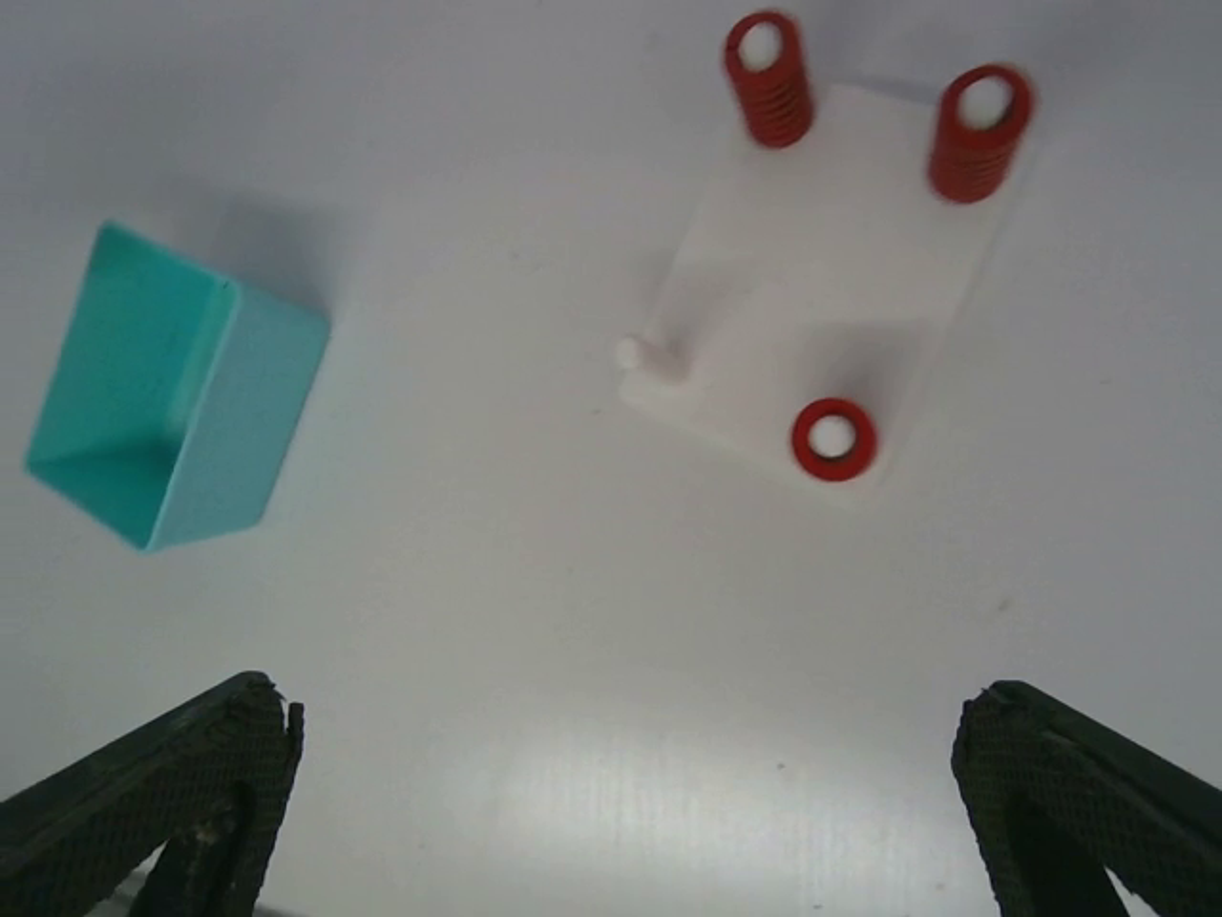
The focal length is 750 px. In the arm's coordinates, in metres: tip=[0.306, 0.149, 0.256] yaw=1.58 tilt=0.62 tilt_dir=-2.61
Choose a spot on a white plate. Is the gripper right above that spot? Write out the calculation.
White plate: at (821, 268)
Spot straight below the gripper: (806, 572)
Offset right in the image ≈ 0.010 m
Offset up in the image ≈ 0.131 m
Image right, in the arm's axes = (cos(yaw), sin(yaw)) = (cos(1.58), sin(1.58)) = (-0.009, 1.000)
Image up, in the arm's axes = (-sin(yaw), cos(yaw)) = (-1.000, -0.009)
Move = offset right × image right + offset up × image up = 0.010 × (-0.009, 1.000) + 0.131 × (-1.000, -0.009) = (-0.131, 0.009) m
Target = tip + move = (0.306, 0.149) + (-0.131, 0.009) = (0.175, 0.158) m
Distance to move = √((-0.131)² + 0.009²) = 0.131 m
Lined up (within 0.02 m)? 0.131 ≥ 0.02, so no
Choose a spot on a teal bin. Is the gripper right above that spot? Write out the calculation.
Teal bin: at (163, 392)
Spot straight below the gripper: (806, 572)
Offset right in the image ≈ -0.368 m
Offset up in the image ≈ 0.100 m
Image right, in the arm's axes = (cos(yaw), sin(yaw)) = (cos(1.58), sin(1.58)) = (-0.009, 1.000)
Image up, in the arm's axes = (-sin(yaw), cos(yaw)) = (-1.000, -0.009)
Move = offset right × image right + offset up × image up = -0.368 × (-0.009, 1.000) + 0.100 × (-1.000, -0.009) = (-0.097, -0.369) m
Target = tip + move = (0.306, 0.149) + (-0.097, -0.369) = (0.209, -0.220) m
Distance to move = √((-0.097)² + (-0.369)²) = 0.382 m
Lined up (within 0.02 m)? 0.382 ≥ 0.02, so no
